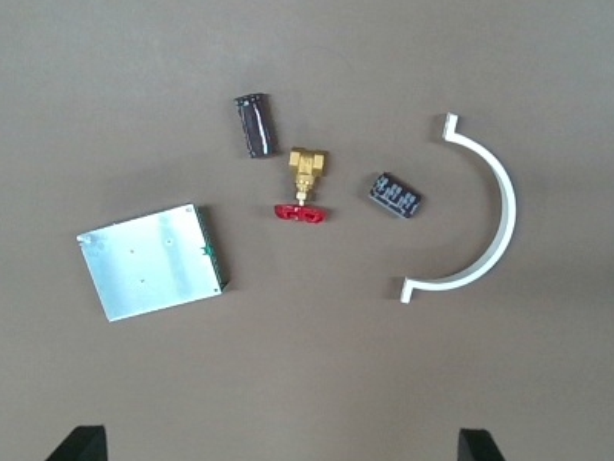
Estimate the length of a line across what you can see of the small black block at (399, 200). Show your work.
Real span ≈ 5.2 cm
Endpoints: (373, 183), (417, 211)
Span in the image = sqrt((417 - 373)^2 + (211 - 183)^2) = 52 px
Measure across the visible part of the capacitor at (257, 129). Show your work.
Real span ≈ 6.3 cm
Endpoints: (250, 94), (263, 157)
Span in the image = sqrt((263 - 250)^2 + (157 - 94)^2) = 64 px
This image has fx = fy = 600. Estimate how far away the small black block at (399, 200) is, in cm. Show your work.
Depth = focal length * real span / span in the image = 600 * 5.2 / 52 = 60.0 cm
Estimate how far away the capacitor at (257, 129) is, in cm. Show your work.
Depth = focal length * real span / span in the image = 600 * 6.3 / 64 = 59.1 cm
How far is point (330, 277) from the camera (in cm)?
64.8
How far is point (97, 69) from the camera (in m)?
0.61
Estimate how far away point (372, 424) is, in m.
0.69
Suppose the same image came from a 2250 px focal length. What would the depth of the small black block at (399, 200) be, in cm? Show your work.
Depth = focal length * real span / span in the image = 2250 * 5.2 / 52 = 225.0 cm
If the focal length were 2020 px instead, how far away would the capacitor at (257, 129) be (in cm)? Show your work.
Depth = focal length * real span / span in the image = 2020 * 6.3 / 64 = 198.8 cm
